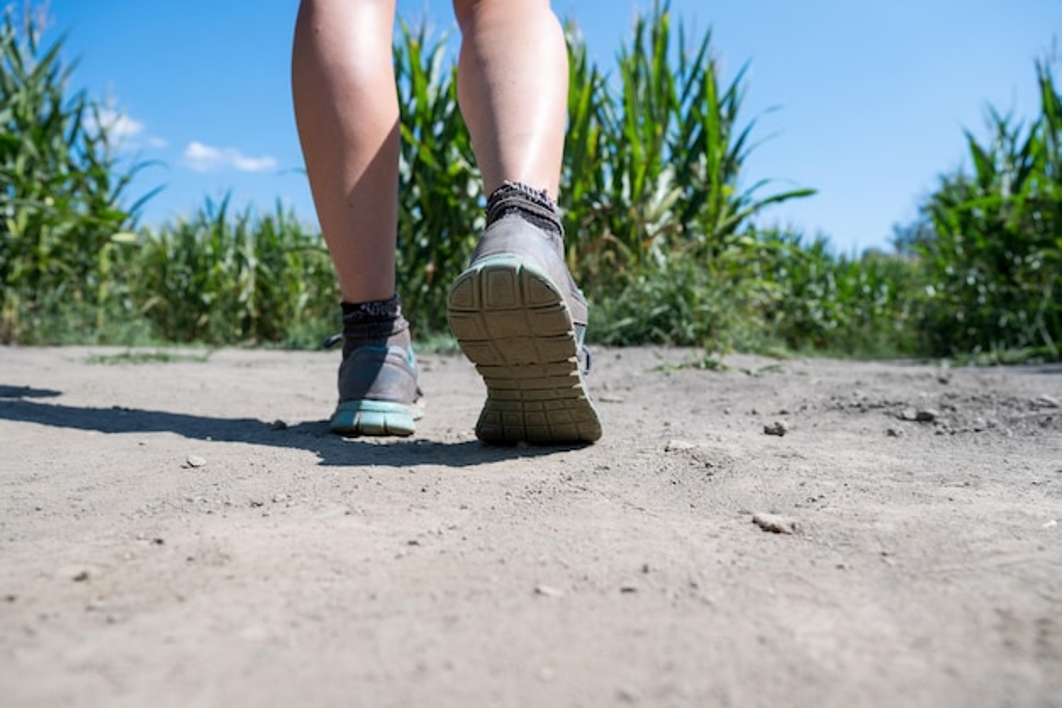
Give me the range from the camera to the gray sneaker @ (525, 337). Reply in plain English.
33.6 in from the camera.
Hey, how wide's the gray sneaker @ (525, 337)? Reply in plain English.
3.9 in or so.
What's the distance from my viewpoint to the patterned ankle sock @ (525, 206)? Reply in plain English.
About 36.0 in from the camera.
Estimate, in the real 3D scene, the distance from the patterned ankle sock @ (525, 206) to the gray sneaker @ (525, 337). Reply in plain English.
~4.9 in
